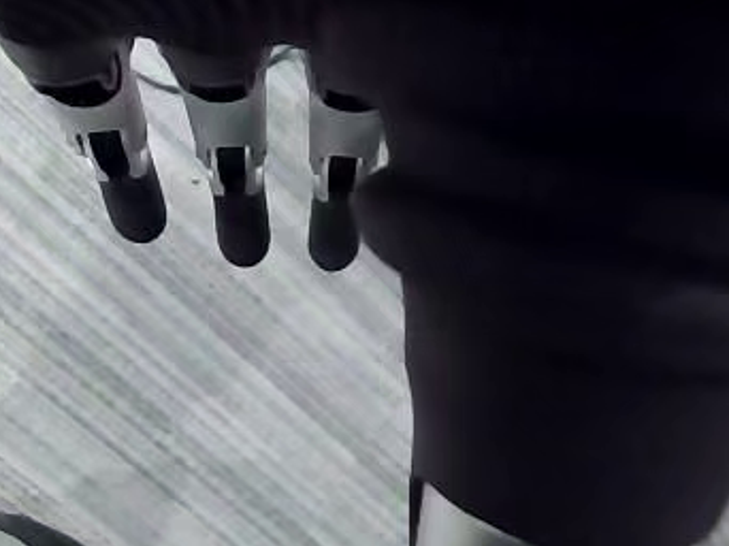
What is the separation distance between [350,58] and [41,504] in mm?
578

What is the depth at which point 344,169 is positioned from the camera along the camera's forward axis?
155 mm

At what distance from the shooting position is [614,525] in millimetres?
56

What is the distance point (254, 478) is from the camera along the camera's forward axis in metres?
0.60

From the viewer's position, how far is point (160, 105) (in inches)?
25.54

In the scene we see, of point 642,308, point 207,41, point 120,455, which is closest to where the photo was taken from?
point 642,308

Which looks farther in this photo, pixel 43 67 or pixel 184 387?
pixel 184 387

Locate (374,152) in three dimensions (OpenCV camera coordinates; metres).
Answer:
(0.002, -0.027, 0.150)

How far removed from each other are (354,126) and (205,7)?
7.0 cm

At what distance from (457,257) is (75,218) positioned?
0.60 m

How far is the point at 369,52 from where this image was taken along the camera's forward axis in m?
0.05

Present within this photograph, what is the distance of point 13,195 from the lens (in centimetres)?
57.1

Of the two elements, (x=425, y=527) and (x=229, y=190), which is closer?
(x=425, y=527)

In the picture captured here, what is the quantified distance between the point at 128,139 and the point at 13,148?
0.49m

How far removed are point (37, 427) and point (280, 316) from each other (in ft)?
0.79

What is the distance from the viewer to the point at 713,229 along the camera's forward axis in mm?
45

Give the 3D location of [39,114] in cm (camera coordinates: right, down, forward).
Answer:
(-29.0, -13.9, 59.7)

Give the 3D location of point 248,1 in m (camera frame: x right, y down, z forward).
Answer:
(-0.013, -0.029, 0.073)

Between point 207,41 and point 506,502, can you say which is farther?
point 207,41

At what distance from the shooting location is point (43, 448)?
1.749ft

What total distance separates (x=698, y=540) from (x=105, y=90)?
131mm

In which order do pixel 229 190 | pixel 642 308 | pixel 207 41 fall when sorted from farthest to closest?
pixel 229 190 > pixel 207 41 > pixel 642 308

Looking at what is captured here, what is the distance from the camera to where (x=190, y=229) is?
632 millimetres
